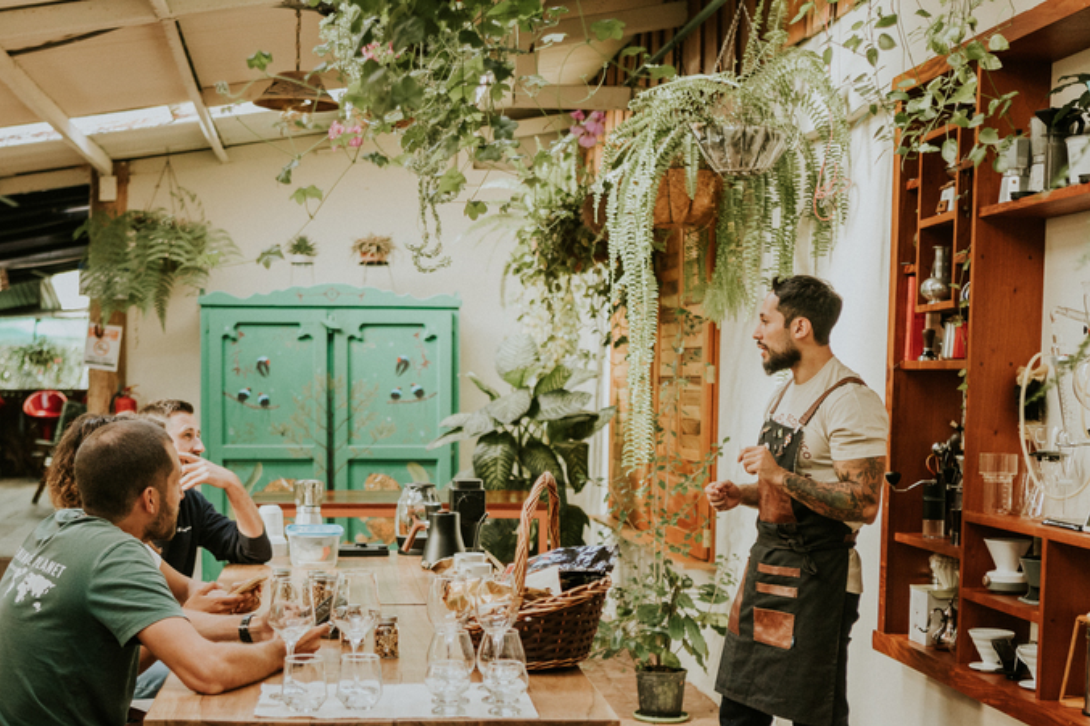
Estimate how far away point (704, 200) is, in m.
3.90
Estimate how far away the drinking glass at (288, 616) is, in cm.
225.2
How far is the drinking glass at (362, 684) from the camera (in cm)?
205.3
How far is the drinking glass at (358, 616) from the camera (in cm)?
222.9
